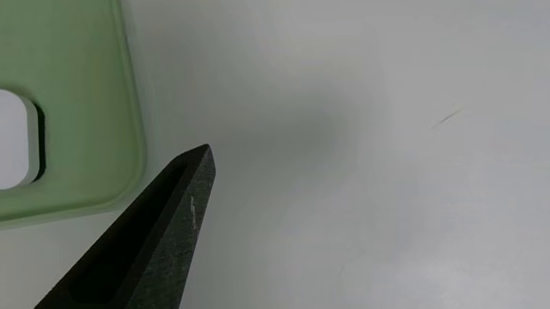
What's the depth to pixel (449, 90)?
30.8cm.
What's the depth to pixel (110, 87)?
33.6cm.
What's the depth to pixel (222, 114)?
32.7cm.
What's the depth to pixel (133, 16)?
33.9cm.
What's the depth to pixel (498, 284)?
29.6cm.
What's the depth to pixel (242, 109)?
32.6cm.
